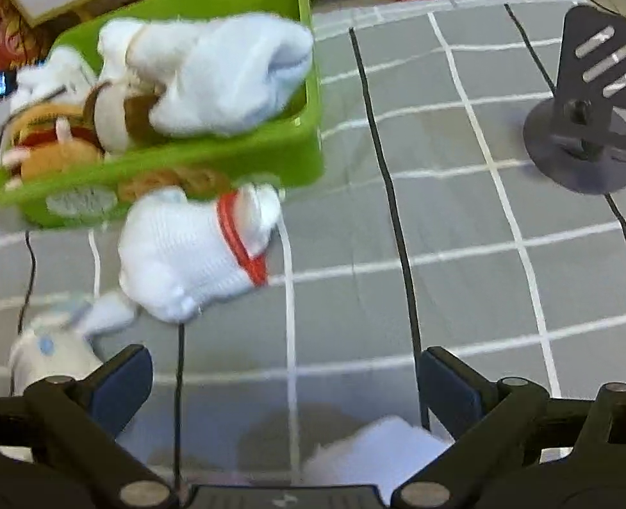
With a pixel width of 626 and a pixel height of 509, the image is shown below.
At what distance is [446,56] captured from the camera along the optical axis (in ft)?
1.128

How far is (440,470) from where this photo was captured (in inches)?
2.45

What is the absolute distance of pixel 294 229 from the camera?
304 millimetres

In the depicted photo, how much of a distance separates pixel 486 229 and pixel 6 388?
34.8 cm

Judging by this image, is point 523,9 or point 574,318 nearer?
point 574,318

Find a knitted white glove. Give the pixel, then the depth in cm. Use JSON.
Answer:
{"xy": [197, 252], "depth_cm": 25.3}

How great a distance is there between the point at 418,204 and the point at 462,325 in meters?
0.082

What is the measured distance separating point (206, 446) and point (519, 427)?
22.0 centimetres

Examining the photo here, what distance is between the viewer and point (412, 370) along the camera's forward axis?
248mm

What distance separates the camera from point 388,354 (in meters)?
0.255

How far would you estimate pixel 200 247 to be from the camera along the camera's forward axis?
25.2 centimetres

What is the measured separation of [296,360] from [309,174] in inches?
4.74

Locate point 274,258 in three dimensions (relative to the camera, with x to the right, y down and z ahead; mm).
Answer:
(-24, 3, 298)

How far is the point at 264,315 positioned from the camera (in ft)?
0.927

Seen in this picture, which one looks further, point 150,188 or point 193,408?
point 150,188

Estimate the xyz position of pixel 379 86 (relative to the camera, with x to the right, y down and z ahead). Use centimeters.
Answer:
(5.1, -12.6, 34.4)

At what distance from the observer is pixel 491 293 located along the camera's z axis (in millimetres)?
256

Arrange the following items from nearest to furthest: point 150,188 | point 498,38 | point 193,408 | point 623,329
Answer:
point 623,329
point 193,408
point 150,188
point 498,38
